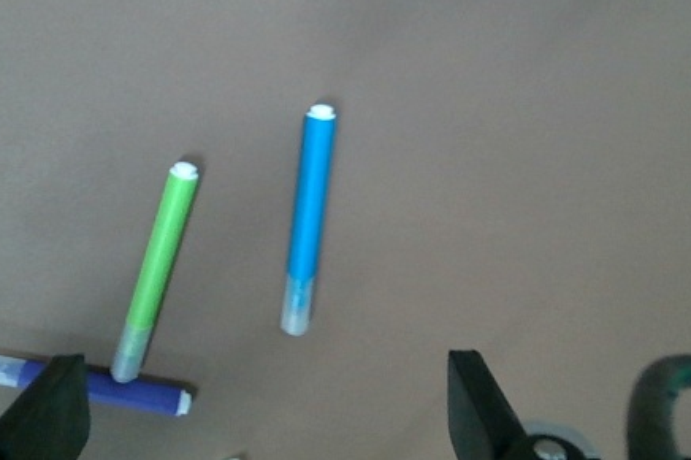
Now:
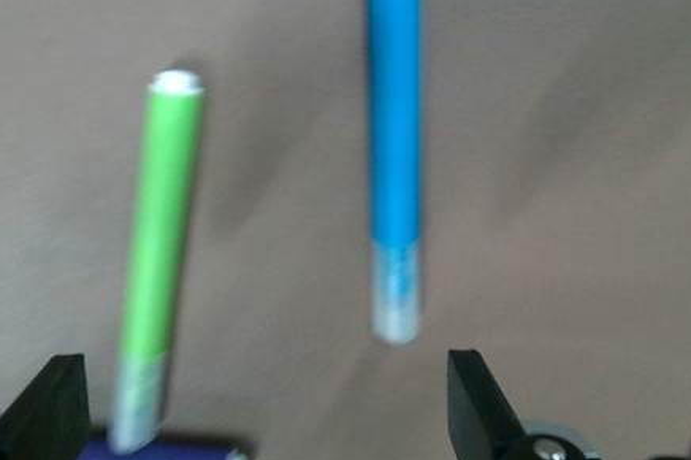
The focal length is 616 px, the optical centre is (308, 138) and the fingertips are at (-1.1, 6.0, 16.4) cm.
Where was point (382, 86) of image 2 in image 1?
[304, 189]
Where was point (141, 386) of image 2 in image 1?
[135, 344]
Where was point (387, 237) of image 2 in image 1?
[295, 273]
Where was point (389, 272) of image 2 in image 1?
[293, 293]
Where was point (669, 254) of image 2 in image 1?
[458, 300]
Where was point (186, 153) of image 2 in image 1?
[182, 213]
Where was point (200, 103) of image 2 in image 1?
[195, 184]
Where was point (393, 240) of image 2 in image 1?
[299, 275]
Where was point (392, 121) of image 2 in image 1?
[307, 209]
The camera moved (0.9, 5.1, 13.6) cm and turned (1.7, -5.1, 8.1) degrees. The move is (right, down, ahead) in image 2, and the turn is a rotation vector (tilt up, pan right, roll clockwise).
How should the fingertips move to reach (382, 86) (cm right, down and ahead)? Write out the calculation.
In image 1: (304, 189)
Lens distortion: small
With the camera's turn undone = (304, 189) rotated by (-1.7, 5.1, -8.1) degrees = (367, 204)
Parallax in y = 204 − 86 = 118 px
Pixels from centre = 204 − 138 = 66 px
Depth = (focal length × move down − pixels from centre × move ahead) ÷ parallax = (616 × 5.1 − 66 × 13.6) ÷ 118 = (3141.6 − 897.6) ÷ 118 = 2244 ÷ 118 = 19.0 cm
Right of the camera = (x − centre x) × depth ÷ focal length = (382 − 308) × 19.0 ÷ 616 = 2.3 cm
Down from the camera = (y − centre y) × depth ÷ focal length = (86 − 138) × 19.0 ÷ 616 = -1.6 cm
Offset = (right, down, depth) − fingertips = (2.3, -1.6, 19.0) − (-1.1, 6.0, 16.4) = (3.4, -7.6, 2.6) cm
Would the fingertips close on that exact spot? no
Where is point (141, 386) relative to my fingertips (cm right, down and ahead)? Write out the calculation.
In image 1: (135, 344)
Lens distortion: small
With the camera's turn undone = (135, 344) rotated by (-1.7, 5.1, -8.1) degrees = (223, 379)
Parallax in x = 223 − 141 = 82 px
Pixels from centre = 223 − 308 = -85 px
Depth = (focal length × move right − pixels from centre × move ahead) ÷ parallax = (616 × 0.9 − (-85) × 13.6) ÷ 82 = (554.4 − (-1156)) ÷ 82 = 1710.4 ÷ 82 = 20.9 cm
Right of the camera = (x − centre x) × depth ÷ focal length = (141 − 308) × 20.9 ÷ 616 = -5.7 cm
Down from the camera = (y − centre y) × depth ÷ focal length = (386 − 138) × 20.9 ÷ 616 = 8.4 cm
Offset = (right, down, depth) − fingertips = (-5.7, 8.4, 20.9) − (-1.1, 6.0, 16.4) = (-4.6, 2.4, 4.5) cm
Would the fingertips close on that exact spot? no
